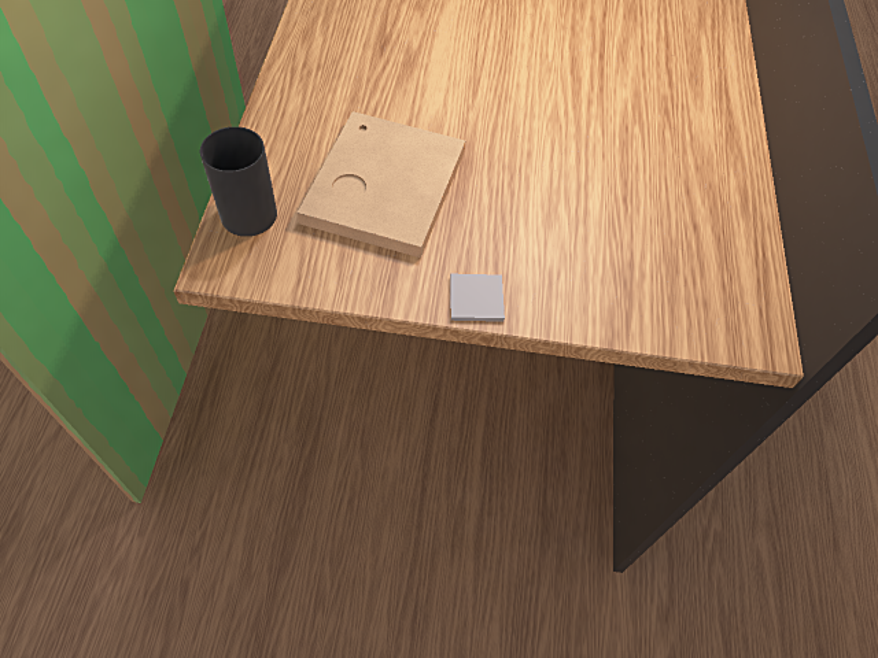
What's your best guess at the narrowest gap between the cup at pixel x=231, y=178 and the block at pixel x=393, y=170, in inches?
1 in
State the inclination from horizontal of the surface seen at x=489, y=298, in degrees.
0 degrees
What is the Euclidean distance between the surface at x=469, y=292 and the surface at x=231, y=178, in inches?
12 in
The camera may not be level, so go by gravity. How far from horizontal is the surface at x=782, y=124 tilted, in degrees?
90 degrees
